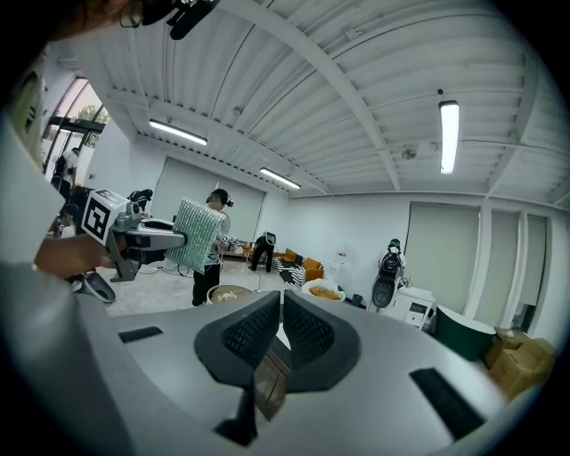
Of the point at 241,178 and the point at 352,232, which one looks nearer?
the point at 352,232

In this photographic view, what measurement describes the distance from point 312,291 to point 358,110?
3.011 metres

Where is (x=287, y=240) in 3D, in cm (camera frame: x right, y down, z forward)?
(2.5, 57.6, 498.8)

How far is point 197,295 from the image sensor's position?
1.427m

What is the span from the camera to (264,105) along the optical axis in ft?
4.840

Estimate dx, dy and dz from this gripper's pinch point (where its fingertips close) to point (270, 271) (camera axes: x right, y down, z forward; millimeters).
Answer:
(-504, 1385, 3974)

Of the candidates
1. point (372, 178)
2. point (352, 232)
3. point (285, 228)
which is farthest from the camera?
point (285, 228)

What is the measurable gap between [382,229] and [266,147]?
3.120 m

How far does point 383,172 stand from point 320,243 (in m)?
2.477

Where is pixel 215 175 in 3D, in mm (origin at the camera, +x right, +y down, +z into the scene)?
(-2292, -1615, 3929)

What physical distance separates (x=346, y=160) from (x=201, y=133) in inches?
121.17

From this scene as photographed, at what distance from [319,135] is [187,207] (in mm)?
2296

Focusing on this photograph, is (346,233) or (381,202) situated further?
(346,233)

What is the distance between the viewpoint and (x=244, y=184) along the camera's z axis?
4.534 metres

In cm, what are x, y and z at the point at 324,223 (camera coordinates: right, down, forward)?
(114.1, -7.3, 393.7)

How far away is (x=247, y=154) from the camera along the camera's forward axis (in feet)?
10.028

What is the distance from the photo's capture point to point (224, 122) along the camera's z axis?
1.922 meters

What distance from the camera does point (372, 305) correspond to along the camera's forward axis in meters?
1.842

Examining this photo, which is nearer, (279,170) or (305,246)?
(279,170)

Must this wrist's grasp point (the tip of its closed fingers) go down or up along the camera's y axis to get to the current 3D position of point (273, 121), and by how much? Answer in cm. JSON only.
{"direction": "up", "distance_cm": 166.7}

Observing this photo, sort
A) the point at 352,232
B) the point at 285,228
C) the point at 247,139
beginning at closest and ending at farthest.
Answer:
the point at 247,139 < the point at 352,232 < the point at 285,228

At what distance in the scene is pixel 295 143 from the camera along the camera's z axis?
7.404ft

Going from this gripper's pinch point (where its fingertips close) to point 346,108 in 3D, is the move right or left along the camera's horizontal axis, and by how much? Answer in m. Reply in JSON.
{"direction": "right", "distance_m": 0.734}

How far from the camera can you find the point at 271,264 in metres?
4.087

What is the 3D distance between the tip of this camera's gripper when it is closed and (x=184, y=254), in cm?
21.5

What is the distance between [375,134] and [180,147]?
463.8 cm

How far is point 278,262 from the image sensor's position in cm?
419.4
